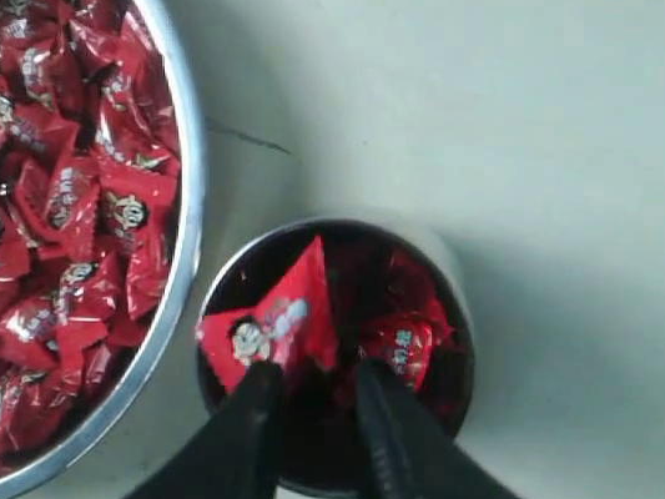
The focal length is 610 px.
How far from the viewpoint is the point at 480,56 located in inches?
8.16

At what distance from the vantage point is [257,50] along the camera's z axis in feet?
0.73

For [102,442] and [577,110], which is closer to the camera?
[577,110]

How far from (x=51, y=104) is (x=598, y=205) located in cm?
19.0

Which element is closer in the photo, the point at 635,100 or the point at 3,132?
the point at 635,100

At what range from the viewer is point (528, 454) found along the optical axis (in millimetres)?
210

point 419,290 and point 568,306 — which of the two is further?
point 568,306

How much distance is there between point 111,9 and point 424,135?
4.65 inches

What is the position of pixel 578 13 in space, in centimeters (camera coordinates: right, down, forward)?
(8.0, -7.7, 20.2)

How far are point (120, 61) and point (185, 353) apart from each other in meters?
0.11

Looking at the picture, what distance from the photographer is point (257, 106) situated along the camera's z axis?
8.73 inches

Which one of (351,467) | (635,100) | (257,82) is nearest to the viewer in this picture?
(351,467)

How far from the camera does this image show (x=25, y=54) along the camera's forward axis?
0.21m

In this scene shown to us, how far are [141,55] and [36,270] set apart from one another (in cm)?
9.1

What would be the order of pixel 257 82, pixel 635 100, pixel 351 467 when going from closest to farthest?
pixel 351 467
pixel 635 100
pixel 257 82

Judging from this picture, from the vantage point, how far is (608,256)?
20.3 centimetres

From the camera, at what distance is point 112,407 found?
0.20 m

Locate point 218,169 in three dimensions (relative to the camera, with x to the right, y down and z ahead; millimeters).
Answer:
(-42, -30, 225)

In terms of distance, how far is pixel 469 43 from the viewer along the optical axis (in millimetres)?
208

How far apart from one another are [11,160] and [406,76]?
143 millimetres

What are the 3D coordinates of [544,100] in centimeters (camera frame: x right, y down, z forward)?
(7.0, -4.9, 20.4)

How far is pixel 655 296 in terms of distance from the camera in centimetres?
20.1

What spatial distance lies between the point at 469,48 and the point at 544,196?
0.06 meters
